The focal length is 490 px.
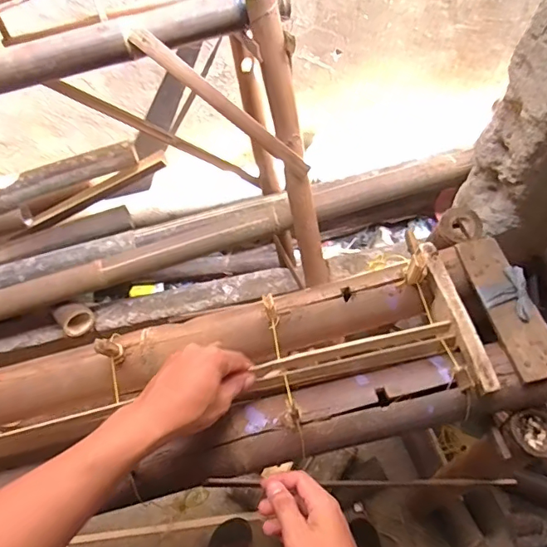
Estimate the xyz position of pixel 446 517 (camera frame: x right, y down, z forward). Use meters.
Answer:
(0.447, 0.632, 1.263)

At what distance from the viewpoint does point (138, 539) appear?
1350 millimetres

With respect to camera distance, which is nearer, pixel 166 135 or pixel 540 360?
pixel 540 360

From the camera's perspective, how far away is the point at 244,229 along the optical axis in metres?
1.17

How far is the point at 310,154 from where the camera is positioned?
5.126 feet

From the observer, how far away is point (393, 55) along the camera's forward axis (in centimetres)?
130.9

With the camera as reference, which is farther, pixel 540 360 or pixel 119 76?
pixel 119 76

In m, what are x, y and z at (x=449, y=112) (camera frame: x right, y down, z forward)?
(0.547, -0.500, 1.508)

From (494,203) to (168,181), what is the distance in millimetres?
1076

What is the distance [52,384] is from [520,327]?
54.8 centimetres

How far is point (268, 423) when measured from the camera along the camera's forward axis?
1.767 ft

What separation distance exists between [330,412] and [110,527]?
109.5 centimetres

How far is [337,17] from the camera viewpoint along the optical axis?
1168mm

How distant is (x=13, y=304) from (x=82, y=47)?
65.6cm

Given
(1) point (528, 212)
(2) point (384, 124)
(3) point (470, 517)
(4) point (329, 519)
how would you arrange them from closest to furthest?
(4) point (329, 519), (1) point (528, 212), (3) point (470, 517), (2) point (384, 124)

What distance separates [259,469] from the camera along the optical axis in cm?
54.1

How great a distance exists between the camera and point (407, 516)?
1291mm

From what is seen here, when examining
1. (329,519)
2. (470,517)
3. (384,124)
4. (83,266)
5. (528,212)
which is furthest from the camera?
(384,124)

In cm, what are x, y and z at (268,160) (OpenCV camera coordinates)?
(-1.3, -30.1, 129.4)

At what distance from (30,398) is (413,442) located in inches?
42.92

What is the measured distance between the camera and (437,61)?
1358mm

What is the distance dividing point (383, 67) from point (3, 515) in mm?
1332

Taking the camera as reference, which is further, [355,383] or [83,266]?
[83,266]
